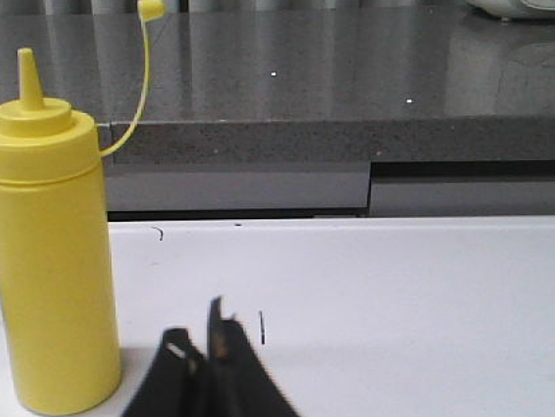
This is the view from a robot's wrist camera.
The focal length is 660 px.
- Along the approach direction, how far must the gripper still advance to reach the bottle at (46, 264)? Answer in a sentence.
- The forward offset of the bottle at (46, 264) from the gripper's fingertips along the approach axis is 20.1 cm.
- Is the bottle at (46, 264) leftwards compared to the claw?
- yes
